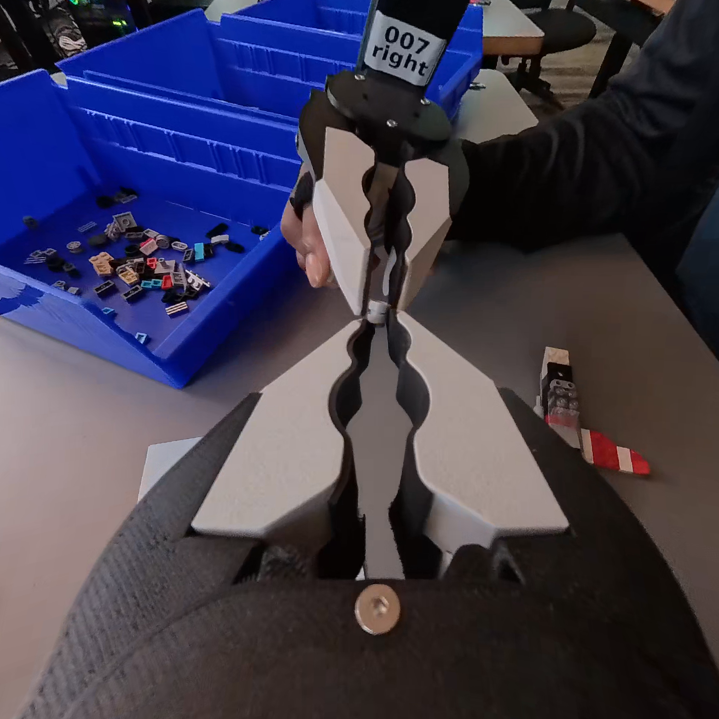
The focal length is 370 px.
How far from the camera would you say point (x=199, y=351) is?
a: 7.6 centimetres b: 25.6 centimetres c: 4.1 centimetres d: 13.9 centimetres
b
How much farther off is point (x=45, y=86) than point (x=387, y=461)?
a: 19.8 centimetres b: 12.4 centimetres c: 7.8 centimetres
b
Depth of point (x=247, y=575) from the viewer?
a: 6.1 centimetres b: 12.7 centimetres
a
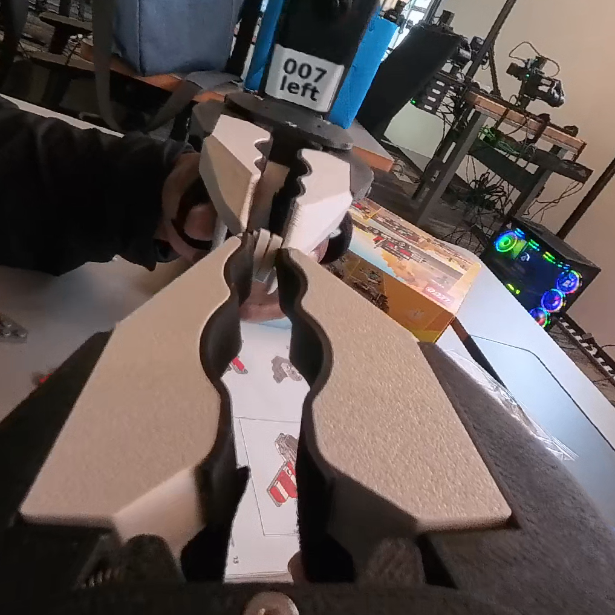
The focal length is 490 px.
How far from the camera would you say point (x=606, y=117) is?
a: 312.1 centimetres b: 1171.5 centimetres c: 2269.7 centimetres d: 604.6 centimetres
a
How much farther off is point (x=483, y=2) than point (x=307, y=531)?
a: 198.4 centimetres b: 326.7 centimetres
b
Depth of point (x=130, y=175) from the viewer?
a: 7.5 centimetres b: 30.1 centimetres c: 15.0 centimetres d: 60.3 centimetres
b
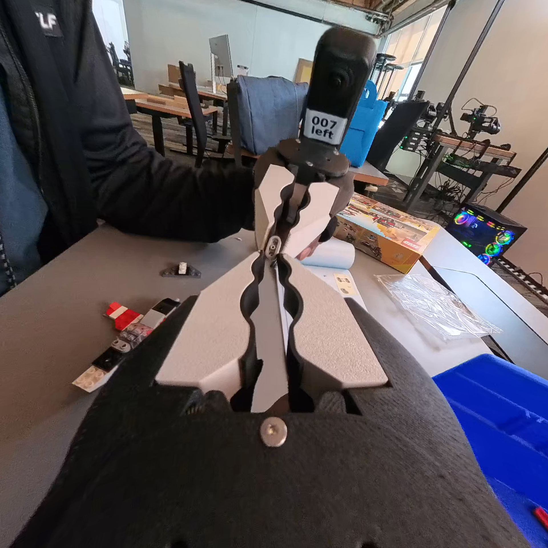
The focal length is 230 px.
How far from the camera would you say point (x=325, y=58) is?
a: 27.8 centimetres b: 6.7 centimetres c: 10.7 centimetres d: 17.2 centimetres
d
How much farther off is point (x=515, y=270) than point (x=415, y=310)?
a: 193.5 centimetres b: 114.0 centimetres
a
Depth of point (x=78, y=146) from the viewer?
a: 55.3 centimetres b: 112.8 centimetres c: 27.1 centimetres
c
